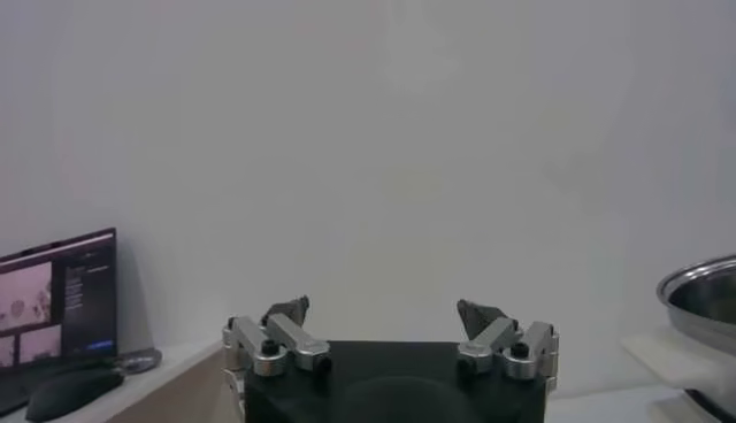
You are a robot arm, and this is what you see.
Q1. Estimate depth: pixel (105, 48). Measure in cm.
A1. Around 75.6cm

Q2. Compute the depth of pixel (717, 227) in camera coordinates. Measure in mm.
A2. Around 548mm

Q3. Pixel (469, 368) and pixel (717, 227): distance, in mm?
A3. Around 614mm

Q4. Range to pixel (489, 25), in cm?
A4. Around 61.0cm

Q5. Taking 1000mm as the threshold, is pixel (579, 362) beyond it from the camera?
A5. No

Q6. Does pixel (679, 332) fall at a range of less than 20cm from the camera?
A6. No

